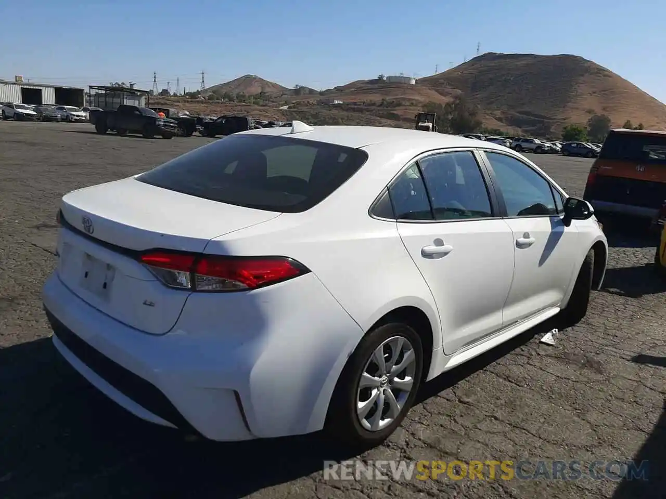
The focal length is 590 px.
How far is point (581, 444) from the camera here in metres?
3.30

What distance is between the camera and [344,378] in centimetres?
275

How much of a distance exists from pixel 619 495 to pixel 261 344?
6.34 feet

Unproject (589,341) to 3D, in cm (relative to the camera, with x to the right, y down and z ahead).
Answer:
(210, 75, 484)

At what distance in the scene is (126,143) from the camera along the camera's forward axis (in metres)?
25.5

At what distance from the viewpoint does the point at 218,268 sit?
2.42 m

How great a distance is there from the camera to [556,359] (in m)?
4.44

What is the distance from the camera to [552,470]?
10.0 ft

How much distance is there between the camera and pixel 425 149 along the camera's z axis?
11.5ft

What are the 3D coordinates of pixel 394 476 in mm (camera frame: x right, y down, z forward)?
(299, 1112, 2891)

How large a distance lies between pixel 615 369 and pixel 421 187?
2.21 m

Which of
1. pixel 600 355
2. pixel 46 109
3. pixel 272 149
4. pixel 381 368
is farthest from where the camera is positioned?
pixel 46 109

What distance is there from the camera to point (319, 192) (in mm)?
2947

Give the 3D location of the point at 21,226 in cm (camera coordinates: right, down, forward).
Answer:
(-383, -28, 727)

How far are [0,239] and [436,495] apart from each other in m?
5.81

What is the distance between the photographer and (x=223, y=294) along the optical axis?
7.96 ft

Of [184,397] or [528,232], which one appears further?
[528,232]

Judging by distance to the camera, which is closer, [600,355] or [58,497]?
[58,497]

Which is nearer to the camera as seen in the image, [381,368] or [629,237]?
[381,368]

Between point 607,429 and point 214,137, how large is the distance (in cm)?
3776

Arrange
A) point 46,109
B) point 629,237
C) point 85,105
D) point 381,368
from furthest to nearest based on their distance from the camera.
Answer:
point 85,105 → point 46,109 → point 629,237 → point 381,368

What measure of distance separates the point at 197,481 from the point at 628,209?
8578mm

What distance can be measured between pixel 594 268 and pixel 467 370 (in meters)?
2.18
